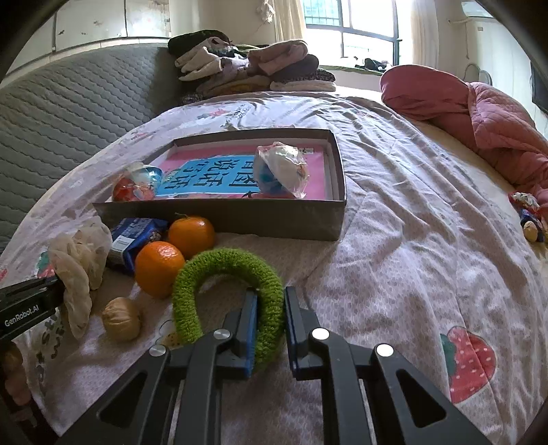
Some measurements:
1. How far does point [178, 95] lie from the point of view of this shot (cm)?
Approximately 104.4 cm
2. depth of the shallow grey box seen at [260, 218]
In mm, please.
Approximately 167 mm
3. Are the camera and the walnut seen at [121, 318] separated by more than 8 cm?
Yep
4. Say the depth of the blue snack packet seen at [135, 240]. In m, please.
Approximately 0.154 m
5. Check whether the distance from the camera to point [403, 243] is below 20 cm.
Yep
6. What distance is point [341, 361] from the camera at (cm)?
Approximately 6.0 cm
